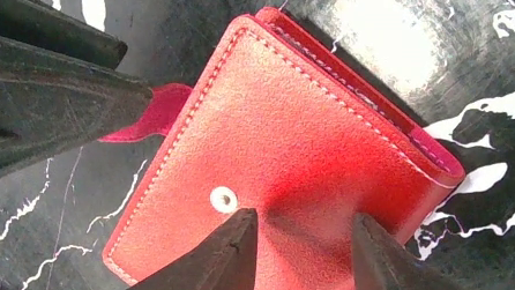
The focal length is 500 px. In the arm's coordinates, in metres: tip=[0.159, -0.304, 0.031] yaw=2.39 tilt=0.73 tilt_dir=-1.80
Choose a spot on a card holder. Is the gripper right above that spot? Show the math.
Card holder: at (292, 145)
Spot straight below the gripper: (301, 223)
Error right in the image ≈ -0.001 m
Error up in the image ≈ 0.025 m
Image right, in the arm's axes = (cos(yaw), sin(yaw)) = (cos(2.39), sin(2.39)) = (-0.731, 0.683)
Image up, in the arm's axes = (-sin(yaw), cos(yaw)) = (-0.683, -0.731)
Move = error right × image right + error up × image up = -0.001 × (-0.731, 0.683) + 0.025 × (-0.683, -0.731) = (-0.016, -0.019) m
New position = tip + move = (0.159, -0.304) + (-0.016, -0.019) = (0.143, -0.323) m
Length of the move = √((-0.016)² + (-0.019)²) = 0.025 m
Lined up (within 0.02 m)? 0.025 ≥ 0.02, so no
